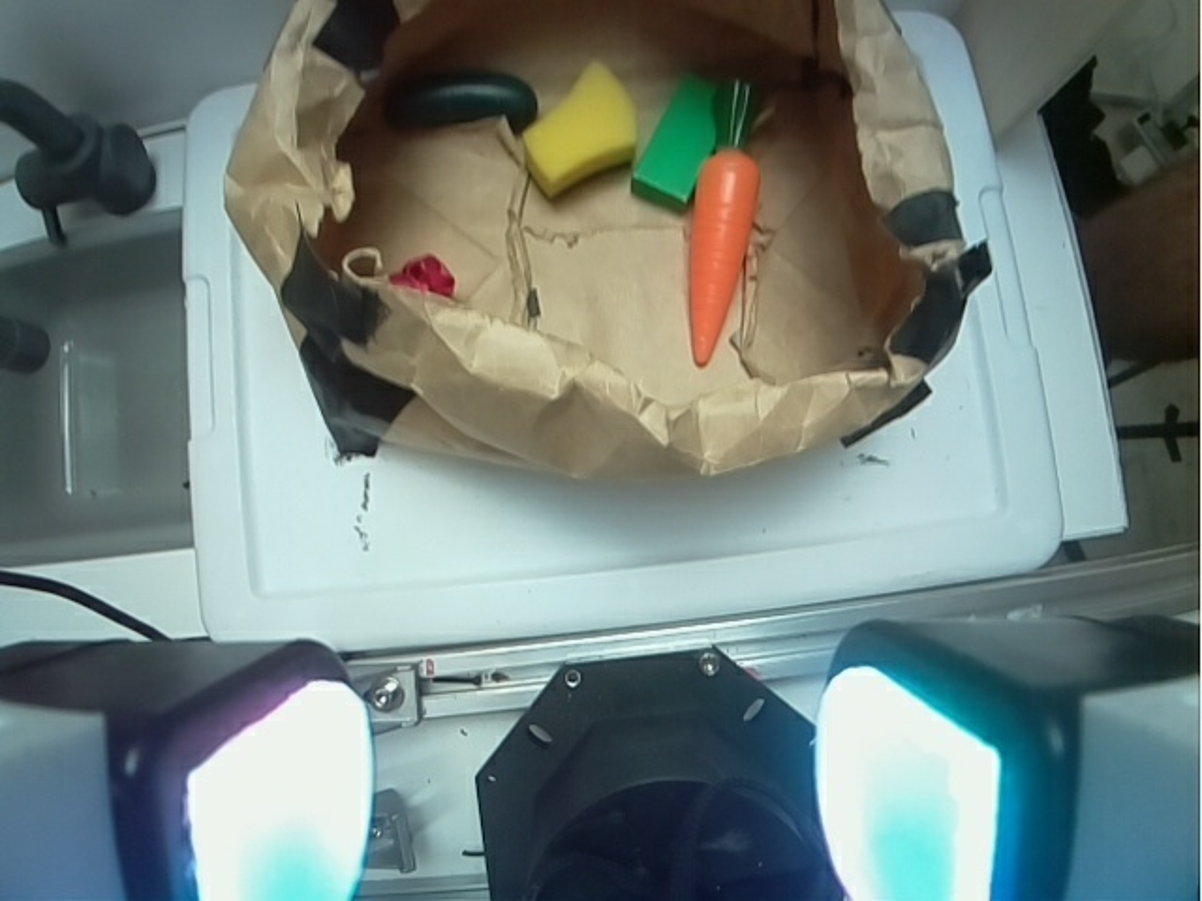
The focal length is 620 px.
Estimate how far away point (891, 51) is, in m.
0.182
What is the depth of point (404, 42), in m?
0.262
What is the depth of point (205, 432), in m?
0.280
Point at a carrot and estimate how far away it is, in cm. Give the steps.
Pixel: (720, 244)
Edge pixels: (711, 356), (738, 82)
Apparent size = sqrt((738 - 711)^2 + (356 - 82)^2) = 275 px
Actual size ≈ 12.2 cm
Depth = focal length * actual size / apparent size = 620 * 12.2 / 275 = 27.5 cm
